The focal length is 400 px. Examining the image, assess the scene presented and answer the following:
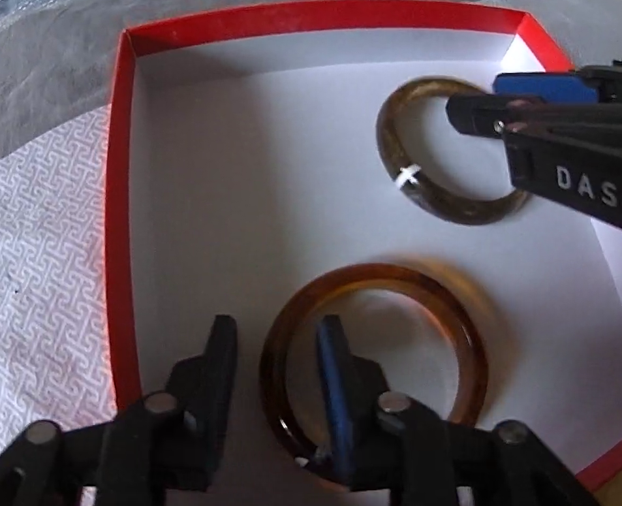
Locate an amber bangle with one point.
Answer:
(468, 338)

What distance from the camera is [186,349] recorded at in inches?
4.95

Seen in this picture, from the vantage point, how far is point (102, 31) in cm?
19.8

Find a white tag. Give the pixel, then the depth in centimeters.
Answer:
[408,177], 15.1 centimeters

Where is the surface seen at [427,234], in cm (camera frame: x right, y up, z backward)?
(4.5, 0.7, -15.1)

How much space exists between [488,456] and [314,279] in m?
0.082

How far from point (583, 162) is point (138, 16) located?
0.821 feet

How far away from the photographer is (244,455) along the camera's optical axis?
0.114 metres

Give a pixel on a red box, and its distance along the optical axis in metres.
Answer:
(118,200), 0.112 metres

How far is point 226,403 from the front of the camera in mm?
89

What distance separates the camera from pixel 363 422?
77mm

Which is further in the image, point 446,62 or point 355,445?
point 446,62

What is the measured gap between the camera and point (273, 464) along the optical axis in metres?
0.114

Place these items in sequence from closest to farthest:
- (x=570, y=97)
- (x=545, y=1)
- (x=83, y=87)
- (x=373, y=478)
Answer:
1. (x=373, y=478)
2. (x=570, y=97)
3. (x=83, y=87)
4. (x=545, y=1)

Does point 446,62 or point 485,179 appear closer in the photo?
point 485,179

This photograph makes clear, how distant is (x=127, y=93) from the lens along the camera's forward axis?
0.133 m

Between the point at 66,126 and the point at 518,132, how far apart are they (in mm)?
191

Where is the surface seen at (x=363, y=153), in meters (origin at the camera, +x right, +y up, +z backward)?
(0.022, 0.041, -0.162)

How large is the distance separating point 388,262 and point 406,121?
0.065 metres

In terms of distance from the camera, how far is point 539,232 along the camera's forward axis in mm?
155
